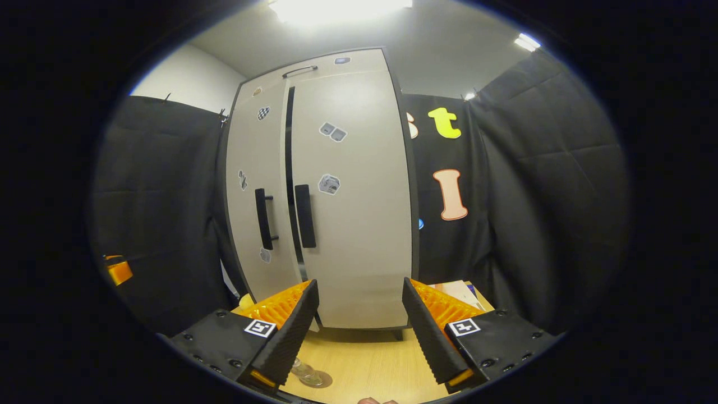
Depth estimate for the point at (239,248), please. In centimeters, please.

45.2 centimeters

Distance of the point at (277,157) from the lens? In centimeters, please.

37.1 centimeters

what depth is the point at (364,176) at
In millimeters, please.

363 millimeters

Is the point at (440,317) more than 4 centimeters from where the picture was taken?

yes

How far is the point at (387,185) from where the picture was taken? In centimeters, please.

36.5 centimeters

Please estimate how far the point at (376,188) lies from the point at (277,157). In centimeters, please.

24.0 centimeters

